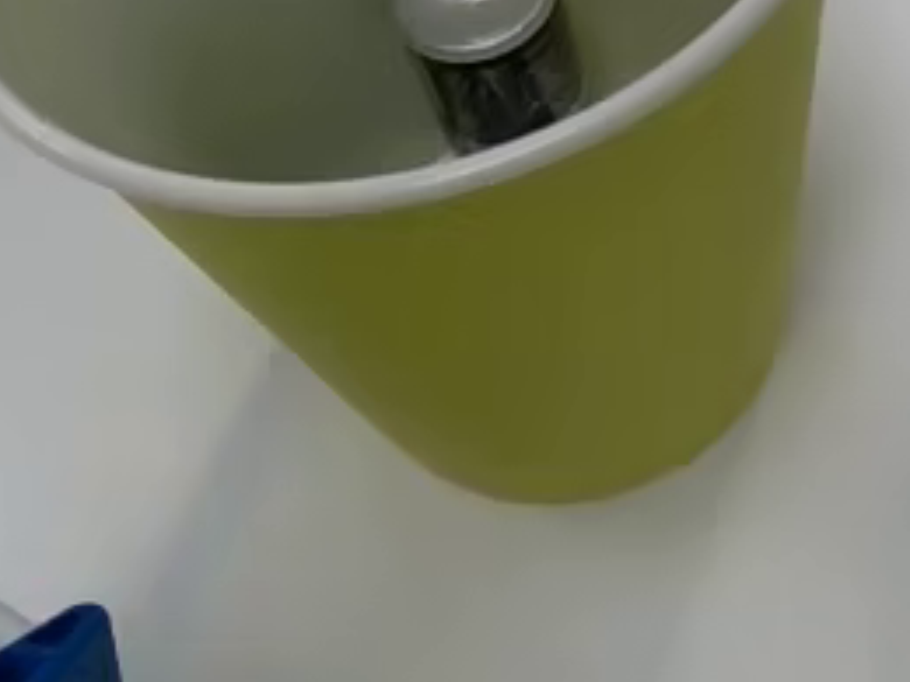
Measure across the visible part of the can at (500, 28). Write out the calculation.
True span ≈ 4.7 cm
Edge pixels: (417, 62), (560, 5)
Span in pixels = √((560 − 417)² + (62 − 5)²) = 154 px
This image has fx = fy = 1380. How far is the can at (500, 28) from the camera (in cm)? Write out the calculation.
Depth = focal length × true span / span in pixels = 1380 × 4.7 / 154 = 42.1 cm
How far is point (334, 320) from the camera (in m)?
0.298
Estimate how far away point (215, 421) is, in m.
0.479
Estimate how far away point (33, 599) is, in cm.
45.3
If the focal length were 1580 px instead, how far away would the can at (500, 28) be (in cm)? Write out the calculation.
Depth = focal length × true span / span in pixels = 1580 × 4.7 / 154 = 48.2 cm
